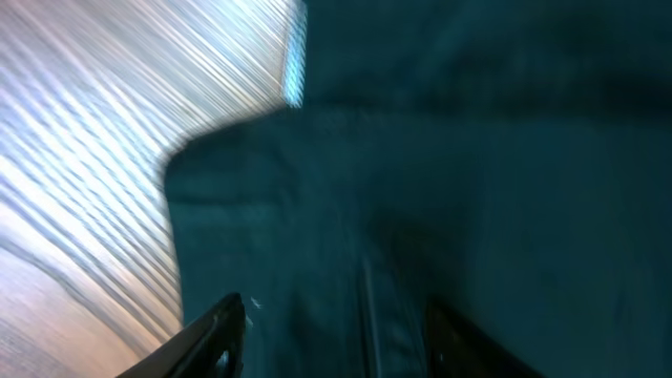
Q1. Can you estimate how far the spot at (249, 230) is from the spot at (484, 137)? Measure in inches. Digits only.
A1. 5.4

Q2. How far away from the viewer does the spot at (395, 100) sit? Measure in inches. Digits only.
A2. 6.9

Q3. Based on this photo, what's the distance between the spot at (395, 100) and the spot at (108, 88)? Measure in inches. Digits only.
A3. 5.7

